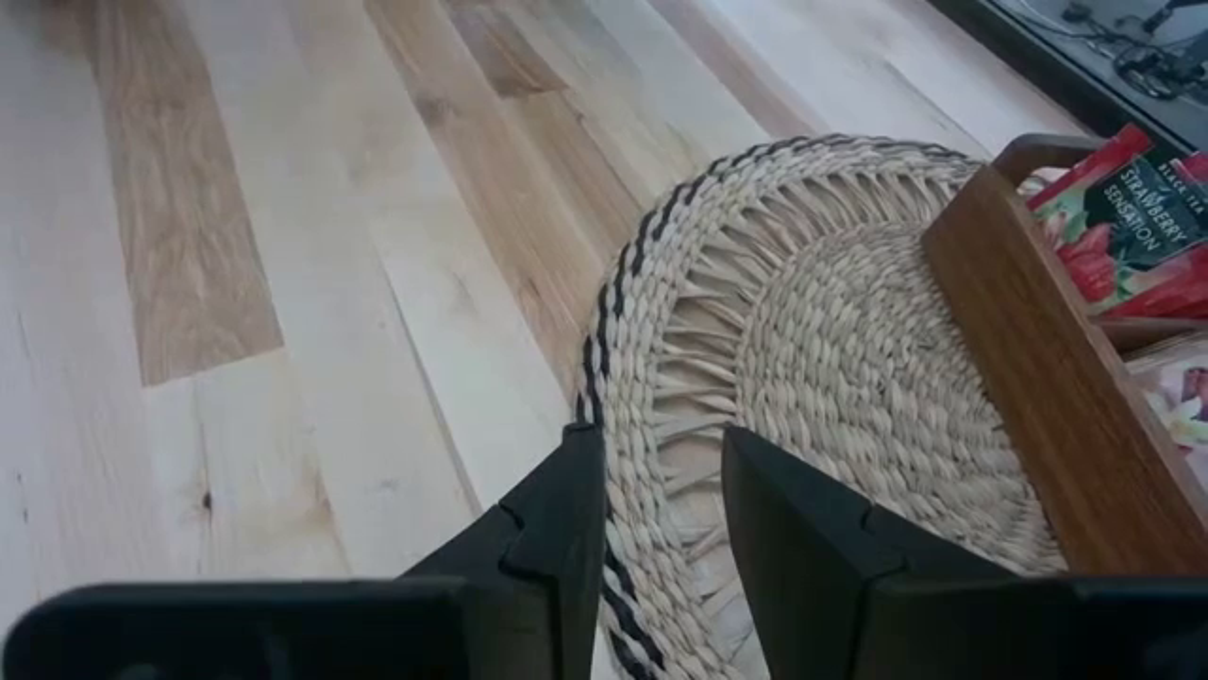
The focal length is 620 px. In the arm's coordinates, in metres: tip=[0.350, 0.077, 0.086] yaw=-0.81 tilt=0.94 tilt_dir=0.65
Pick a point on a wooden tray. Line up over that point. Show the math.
Wooden tray: pixel (1057, 395)
Going straight down, the gripper lands at: (589, 574)
Offset right in the image: about 0.168 m
Offset up in the image: about 0.061 m
Image right, in the arm's axes = (cos(yaw), sin(yaw)) = (cos(-0.81), sin(-0.81)) = (0.689, -0.724)
Image up, in the arm's axes = (-sin(yaw), cos(yaw)) = (0.724, 0.689)
Move = offset right * image right + offset up * image up = 0.168 * (0.689, -0.724) + 0.061 * (0.724, 0.689) = (0.160, -0.080) m
Goal = tip + move = (0.350, 0.077) + (0.160, -0.080) = (0.510, -0.003) m
Length of the move = sqrt(0.160^2 + (-0.080)^2) = 0.179 m
Already lined up (within 0.02 m)? 0.179 >= 0.02, so no
